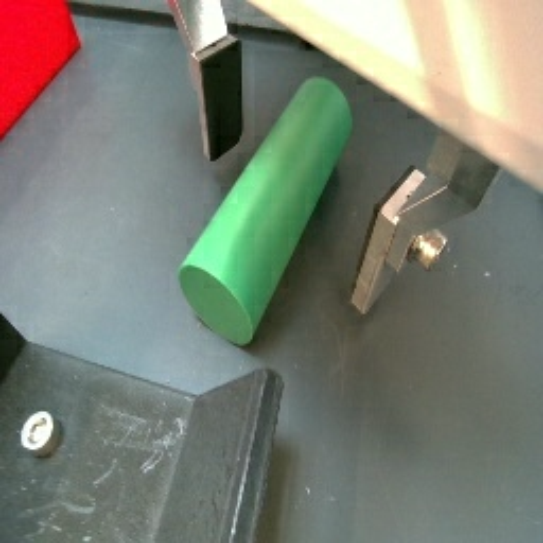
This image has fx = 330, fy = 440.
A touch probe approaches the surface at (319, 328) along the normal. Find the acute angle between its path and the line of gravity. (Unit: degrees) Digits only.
0
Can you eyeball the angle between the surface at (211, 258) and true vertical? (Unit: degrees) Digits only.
86
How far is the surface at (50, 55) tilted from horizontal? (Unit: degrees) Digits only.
89
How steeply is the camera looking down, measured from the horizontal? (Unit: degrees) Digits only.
52
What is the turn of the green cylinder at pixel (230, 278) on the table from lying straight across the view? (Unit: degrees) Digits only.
61
